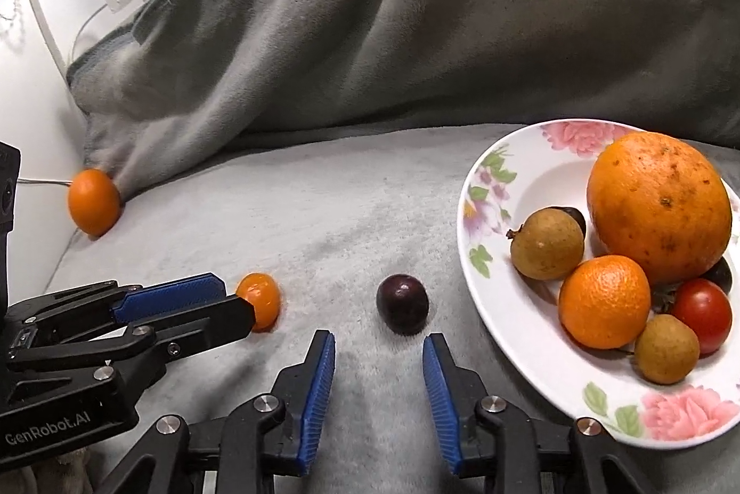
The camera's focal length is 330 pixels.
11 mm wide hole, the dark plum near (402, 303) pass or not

no

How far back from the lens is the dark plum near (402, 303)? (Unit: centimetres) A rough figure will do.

13 cm or so.

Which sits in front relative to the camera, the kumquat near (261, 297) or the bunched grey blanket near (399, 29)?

Going with the kumquat.

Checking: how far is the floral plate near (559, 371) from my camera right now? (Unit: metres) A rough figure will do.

Somewhere near 0.09 m.

